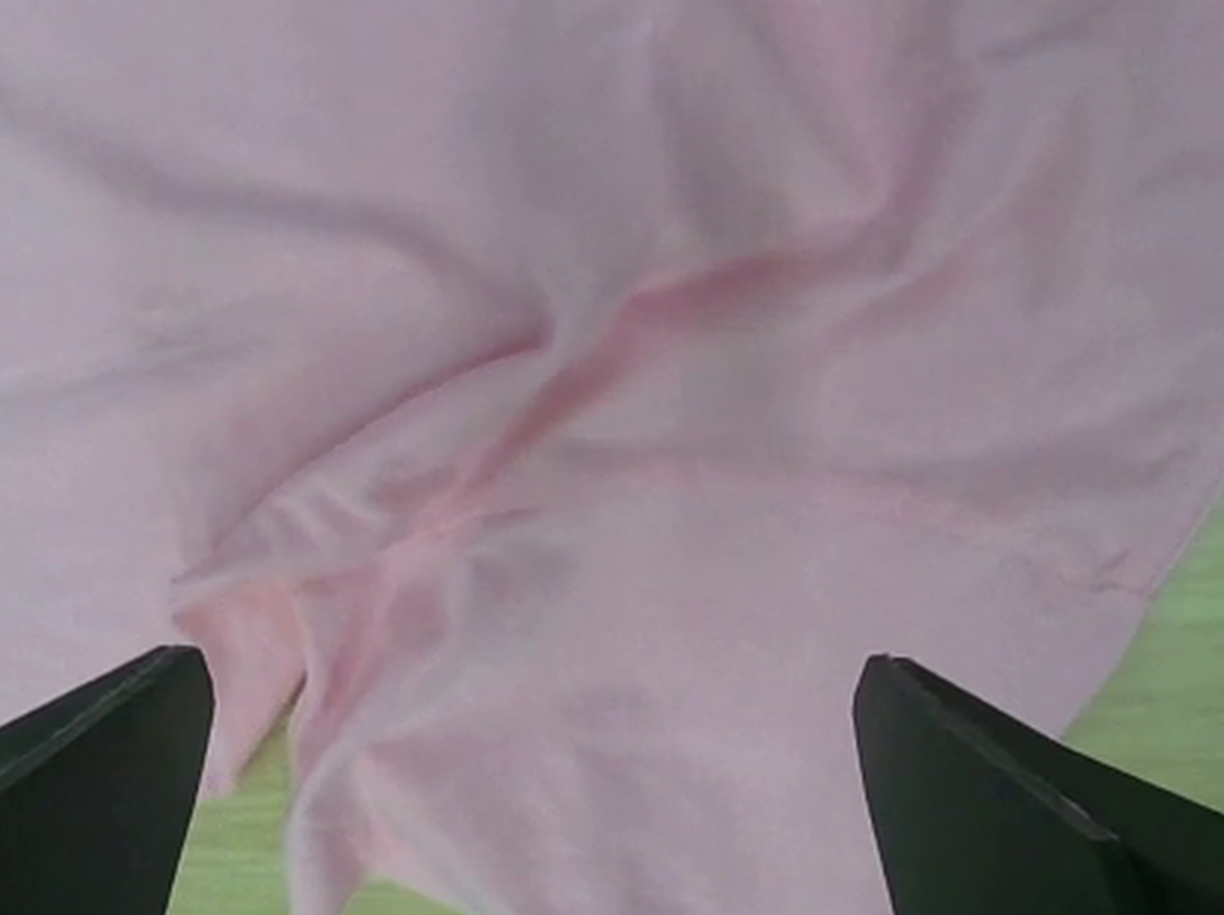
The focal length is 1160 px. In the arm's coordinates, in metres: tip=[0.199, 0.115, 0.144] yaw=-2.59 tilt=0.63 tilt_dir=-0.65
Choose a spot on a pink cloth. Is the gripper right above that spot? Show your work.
Pink cloth: pixel (561, 288)
Where the gripper would land: (679, 458)
Error right in the picture ≈ -0.028 m
Error up in the picture ≈ 0.038 m
Picture right, in the arm's axes = (cos(yaw), sin(yaw)) = (cos(-2.59), sin(-2.59)) = (-0.852, -0.524)
Picture up, in the arm's axes = (-sin(yaw), cos(yaw)) = (0.524, -0.852)
Move = error right × picture right + error up × picture up = -0.028 × (-0.852, -0.524) + 0.038 × (0.524, -0.852) = (0.044, -0.018) m
Target = tip + move = (0.199, 0.115) + (0.044, -0.018) = (0.243, 0.097) m
Length of the move = √(0.044² + (-0.018)²) = 0.048 m
Lined up (within 0.02 m)? 0.048 ≥ 0.02, so no
